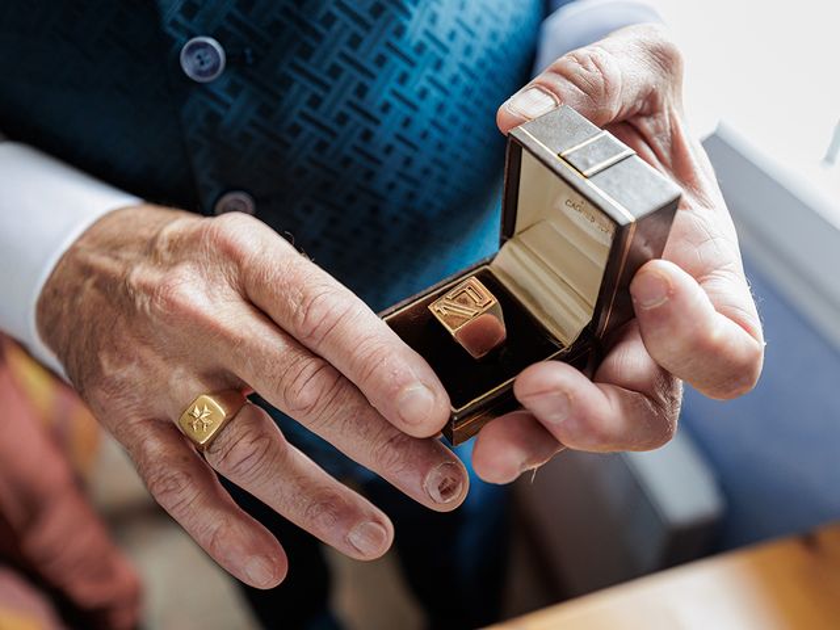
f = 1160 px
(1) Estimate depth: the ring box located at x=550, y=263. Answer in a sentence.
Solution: The depth of the ring box located at x=550, y=263 is 25.9 centimetres.
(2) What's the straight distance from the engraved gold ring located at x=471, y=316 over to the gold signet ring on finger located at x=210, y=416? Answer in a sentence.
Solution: The engraved gold ring located at x=471, y=316 and the gold signet ring on finger located at x=210, y=416 sit about 6.2 centimetres from each other.
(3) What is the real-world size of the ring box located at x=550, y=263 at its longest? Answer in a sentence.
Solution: The actual length of the ring box located at x=550, y=263 is close to 7.4 centimetres.
